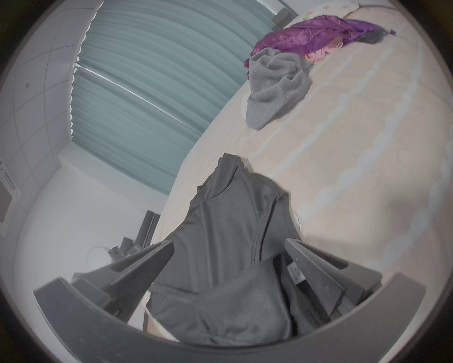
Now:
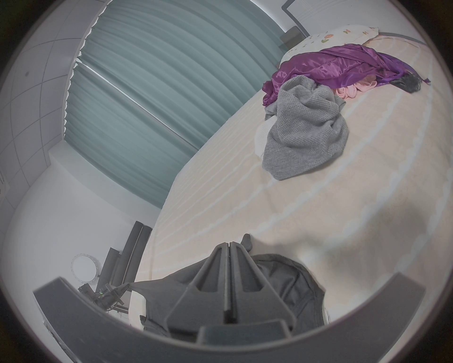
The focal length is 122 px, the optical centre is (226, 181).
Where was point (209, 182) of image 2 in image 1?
[209, 153]
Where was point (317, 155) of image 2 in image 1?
[279, 100]
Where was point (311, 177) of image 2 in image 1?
[280, 120]
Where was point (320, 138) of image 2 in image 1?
[278, 86]
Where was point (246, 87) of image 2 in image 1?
[242, 70]
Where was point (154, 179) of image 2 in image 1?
[162, 168]
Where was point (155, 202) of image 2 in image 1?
[164, 190]
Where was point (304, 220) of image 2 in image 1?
[272, 148]
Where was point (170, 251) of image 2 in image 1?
[176, 216]
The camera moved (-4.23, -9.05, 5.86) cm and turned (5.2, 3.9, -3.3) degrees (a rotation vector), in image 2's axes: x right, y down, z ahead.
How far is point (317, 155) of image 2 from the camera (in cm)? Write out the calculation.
Match in image 1: (279, 100)
Lens distortion: too large to triangulate
Estimated depth ≈ 15.6 cm
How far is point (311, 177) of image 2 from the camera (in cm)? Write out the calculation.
Match in image 1: (280, 120)
Lens distortion: too large to triangulate
Estimated depth ≈ 17.8 cm
